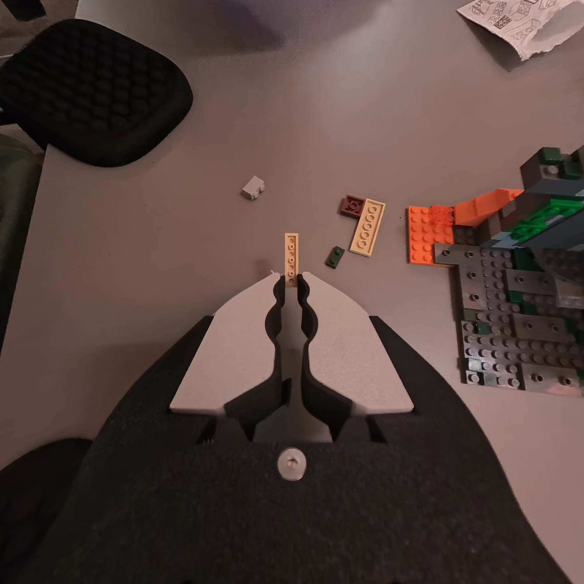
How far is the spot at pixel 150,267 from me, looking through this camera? approximately 18.5 centimeters
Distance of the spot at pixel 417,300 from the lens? approximately 17.4 centimeters
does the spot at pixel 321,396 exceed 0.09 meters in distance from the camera nope
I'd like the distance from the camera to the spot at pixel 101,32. approximately 23.6 centimeters
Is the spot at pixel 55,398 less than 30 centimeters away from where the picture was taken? yep
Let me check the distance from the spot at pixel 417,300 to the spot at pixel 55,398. approximately 25.1 centimeters
